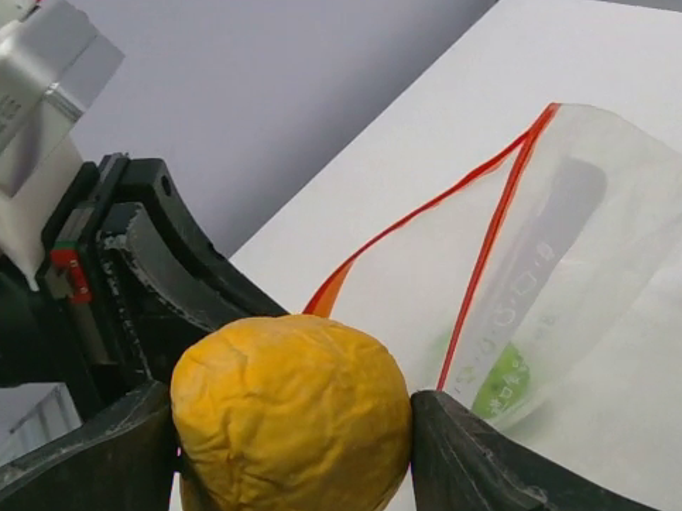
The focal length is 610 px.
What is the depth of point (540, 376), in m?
0.42
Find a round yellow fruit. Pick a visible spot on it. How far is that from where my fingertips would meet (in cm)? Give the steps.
Where the fingertips would meet: pixel (294, 401), depth ≈ 14.9 cm
Round yellow fruit: pixel (290, 393), depth ≈ 11.7 cm
Forward = object depth - fingertip depth = 11.7 - 14.9 = -3.2 cm
Right of the fingertips ≈ 0.0 cm
Down from the fingertips ≈ -0.5 cm
Total distance = √(forward² + right² + down²) = √((-3.2)² + 0.0² + (-0.5)²) = 3.2 cm
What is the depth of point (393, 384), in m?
0.13
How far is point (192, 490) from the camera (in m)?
0.12
